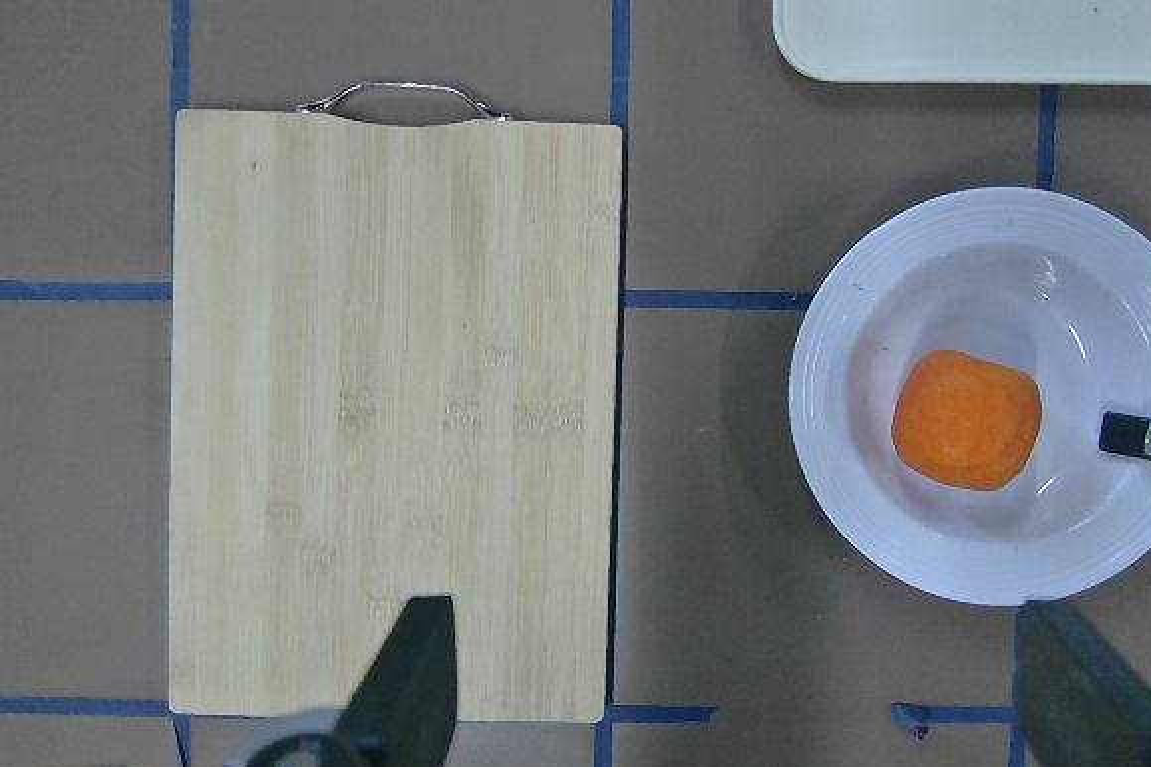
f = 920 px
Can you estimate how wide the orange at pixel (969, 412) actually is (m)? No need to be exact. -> 0.07 meters
